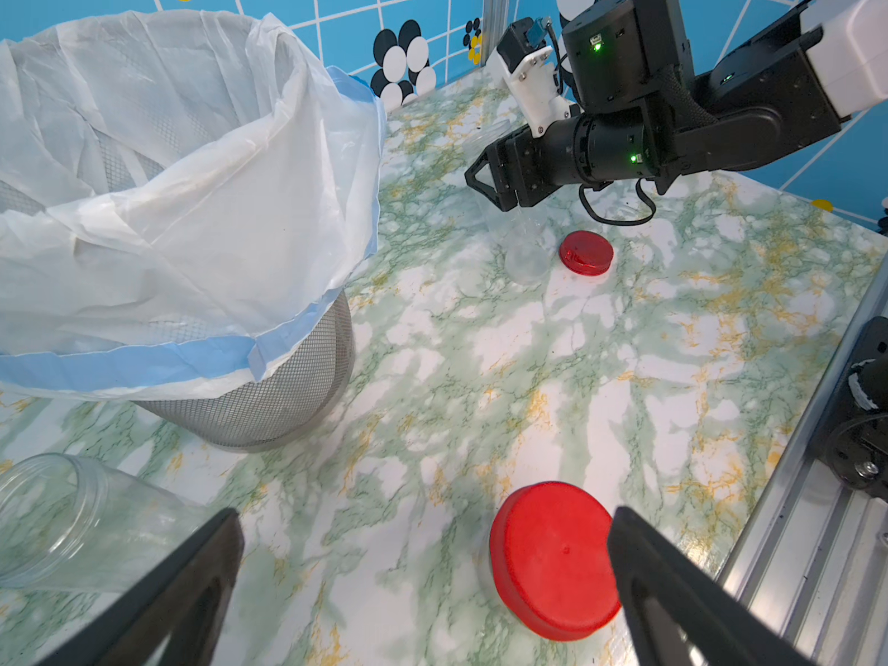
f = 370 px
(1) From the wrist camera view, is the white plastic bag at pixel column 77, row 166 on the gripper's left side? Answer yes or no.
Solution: yes
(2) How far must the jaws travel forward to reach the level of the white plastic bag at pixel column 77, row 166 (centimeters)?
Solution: That'd be 23.8 cm.
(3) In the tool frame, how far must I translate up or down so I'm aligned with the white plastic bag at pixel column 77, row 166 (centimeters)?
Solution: It's 5.4 cm up.
